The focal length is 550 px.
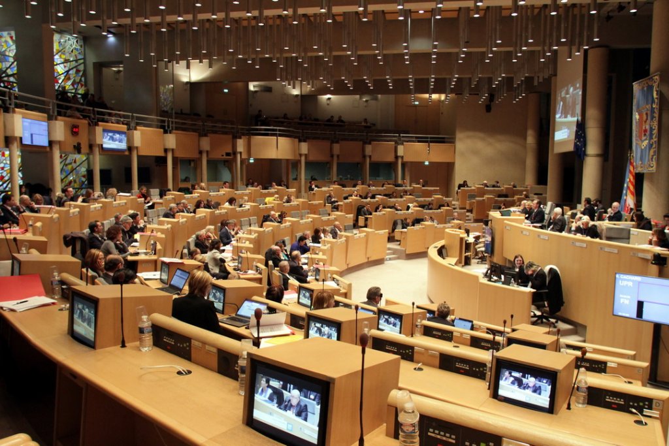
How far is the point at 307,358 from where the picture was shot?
2498 mm

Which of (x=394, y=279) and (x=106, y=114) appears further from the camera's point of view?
(x=106, y=114)

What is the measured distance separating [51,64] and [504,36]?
14997 millimetres

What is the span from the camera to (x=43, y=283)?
528 centimetres

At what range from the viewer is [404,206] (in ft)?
70.7

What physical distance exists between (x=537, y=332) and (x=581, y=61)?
14497mm

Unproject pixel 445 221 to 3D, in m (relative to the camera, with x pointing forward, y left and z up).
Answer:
(20.67, -4.19, 0.07)

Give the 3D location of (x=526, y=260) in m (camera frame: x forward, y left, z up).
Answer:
(10.99, -3.84, -0.75)

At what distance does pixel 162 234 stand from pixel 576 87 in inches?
542

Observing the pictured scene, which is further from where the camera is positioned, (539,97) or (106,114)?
(539,97)

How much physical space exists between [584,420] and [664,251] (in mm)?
5140

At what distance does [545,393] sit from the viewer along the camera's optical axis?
3234mm

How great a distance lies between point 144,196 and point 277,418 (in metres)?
13.5

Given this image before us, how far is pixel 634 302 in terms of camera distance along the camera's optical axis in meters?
7.00

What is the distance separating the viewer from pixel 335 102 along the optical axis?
3098cm

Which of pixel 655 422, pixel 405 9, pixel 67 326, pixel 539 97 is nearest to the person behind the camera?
pixel 655 422

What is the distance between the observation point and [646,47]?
1750 centimetres

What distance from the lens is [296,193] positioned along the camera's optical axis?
985 inches

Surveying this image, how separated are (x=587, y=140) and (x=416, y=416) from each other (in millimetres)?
17069

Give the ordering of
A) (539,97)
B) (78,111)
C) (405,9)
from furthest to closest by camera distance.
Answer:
(539,97) > (78,111) > (405,9)

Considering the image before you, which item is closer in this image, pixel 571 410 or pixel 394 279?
pixel 571 410

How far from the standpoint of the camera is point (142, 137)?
18859 millimetres

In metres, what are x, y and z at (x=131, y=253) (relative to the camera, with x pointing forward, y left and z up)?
(9.30, 3.44, -0.51)
